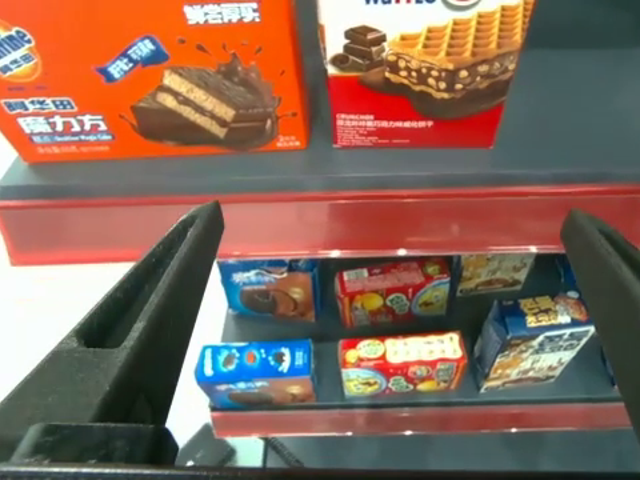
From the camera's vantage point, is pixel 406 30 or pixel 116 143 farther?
pixel 116 143

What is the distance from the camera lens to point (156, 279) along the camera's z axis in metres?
0.102

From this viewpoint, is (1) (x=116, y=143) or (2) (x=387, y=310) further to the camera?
(2) (x=387, y=310)

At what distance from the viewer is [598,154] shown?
0.779 ft

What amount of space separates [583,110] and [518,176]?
0.080 meters

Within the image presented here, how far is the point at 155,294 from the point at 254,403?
1.572ft

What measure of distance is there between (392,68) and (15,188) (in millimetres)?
219

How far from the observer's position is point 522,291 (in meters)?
0.607

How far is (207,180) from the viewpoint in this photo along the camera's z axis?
25.1 centimetres

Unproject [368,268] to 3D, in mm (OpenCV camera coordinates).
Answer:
(64, 36, 553)

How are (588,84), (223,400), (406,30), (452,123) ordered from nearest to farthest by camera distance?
1. (406,30)
2. (452,123)
3. (588,84)
4. (223,400)

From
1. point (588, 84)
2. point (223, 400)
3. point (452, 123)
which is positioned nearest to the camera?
point (452, 123)

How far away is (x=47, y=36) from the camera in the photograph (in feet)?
0.700

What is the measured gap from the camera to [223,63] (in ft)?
0.718

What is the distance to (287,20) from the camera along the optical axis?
0.202 meters

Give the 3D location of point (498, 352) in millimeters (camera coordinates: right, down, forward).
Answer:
(192, 121, 452)

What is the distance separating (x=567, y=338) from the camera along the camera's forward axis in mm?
437

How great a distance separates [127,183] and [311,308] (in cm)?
37.9

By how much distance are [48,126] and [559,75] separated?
0.320 meters

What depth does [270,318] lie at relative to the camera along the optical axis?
0.622 meters

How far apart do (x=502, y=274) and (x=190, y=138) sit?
470 millimetres

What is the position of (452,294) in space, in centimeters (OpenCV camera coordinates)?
(18.7, 7.5, 59.6)
